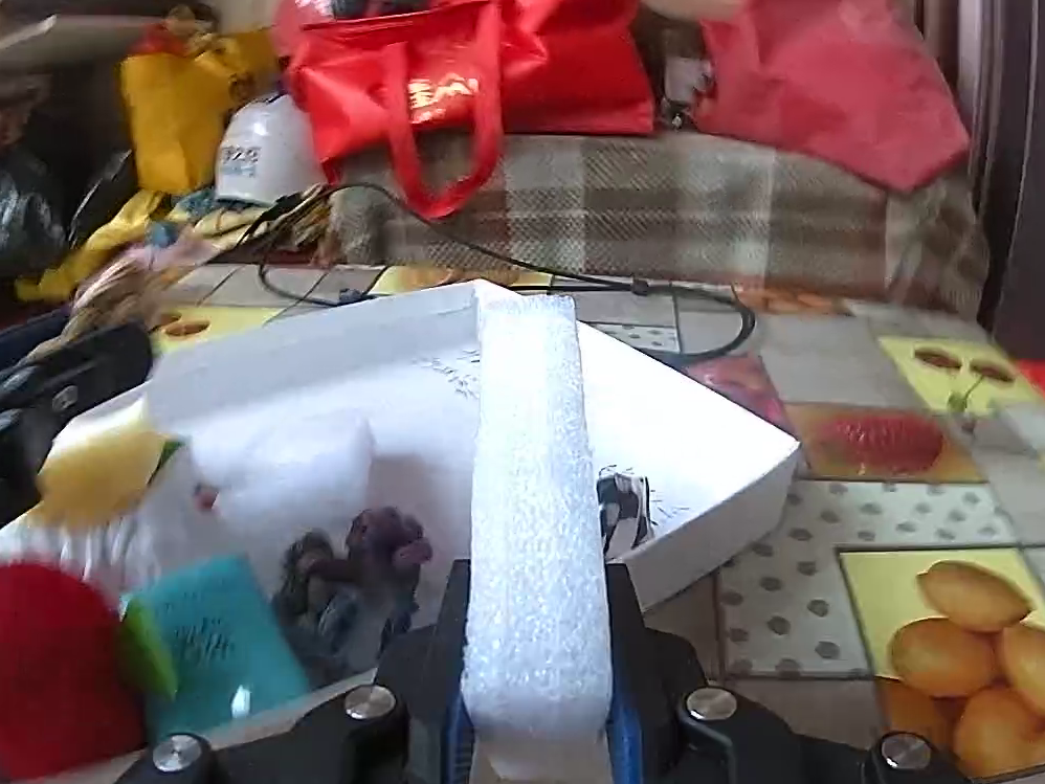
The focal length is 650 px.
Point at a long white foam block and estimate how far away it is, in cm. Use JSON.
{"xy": [532, 512], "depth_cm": 10.2}
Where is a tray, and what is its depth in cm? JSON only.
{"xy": [736, 501], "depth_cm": 22.1}
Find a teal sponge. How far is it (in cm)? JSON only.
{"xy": [213, 643], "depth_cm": 15.7}
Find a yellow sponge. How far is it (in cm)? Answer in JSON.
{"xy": [103, 475], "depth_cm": 19.5}
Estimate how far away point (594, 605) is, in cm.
9.0
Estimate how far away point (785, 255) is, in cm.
61.0
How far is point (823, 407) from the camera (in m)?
0.36
